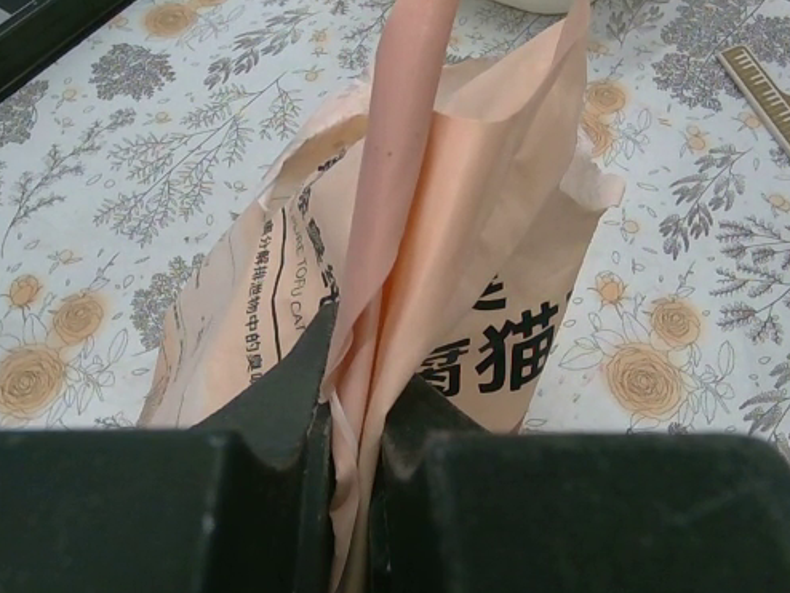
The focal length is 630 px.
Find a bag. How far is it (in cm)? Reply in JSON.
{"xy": [438, 198], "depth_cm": 8.4}
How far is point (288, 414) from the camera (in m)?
0.085
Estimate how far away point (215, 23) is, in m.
0.476
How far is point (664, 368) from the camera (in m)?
0.334
